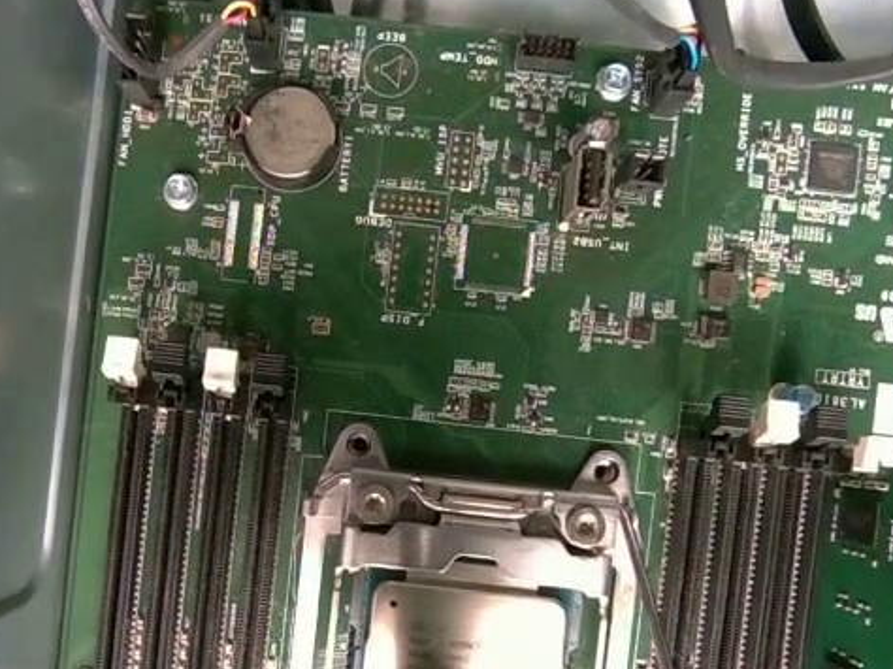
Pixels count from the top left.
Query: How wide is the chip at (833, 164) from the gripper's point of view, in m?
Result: 0.012m
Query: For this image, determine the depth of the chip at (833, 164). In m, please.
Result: 0.167m
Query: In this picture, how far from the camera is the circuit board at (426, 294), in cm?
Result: 16.8cm
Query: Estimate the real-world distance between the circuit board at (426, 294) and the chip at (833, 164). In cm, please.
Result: 9.7cm
